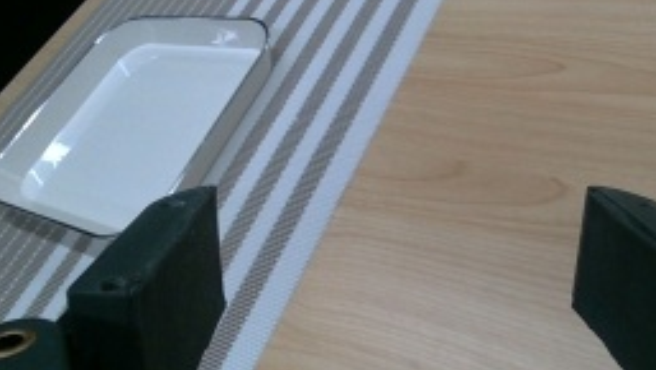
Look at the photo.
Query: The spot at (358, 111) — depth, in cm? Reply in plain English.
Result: Estimated at 27.2 centimetres.
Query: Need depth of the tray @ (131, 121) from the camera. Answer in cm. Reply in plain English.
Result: About 34.9 centimetres from the camera.
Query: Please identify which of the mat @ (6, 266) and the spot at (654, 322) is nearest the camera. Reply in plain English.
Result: Closer: the spot at (654, 322)
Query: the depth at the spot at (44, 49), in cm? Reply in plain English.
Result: It's about 44.4 centimetres away.
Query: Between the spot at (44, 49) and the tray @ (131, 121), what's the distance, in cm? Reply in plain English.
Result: I'd say 15.4 centimetres.
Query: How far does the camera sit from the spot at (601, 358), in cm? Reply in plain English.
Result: It's about 16.9 centimetres away.
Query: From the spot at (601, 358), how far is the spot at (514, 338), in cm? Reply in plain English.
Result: 2.7 centimetres
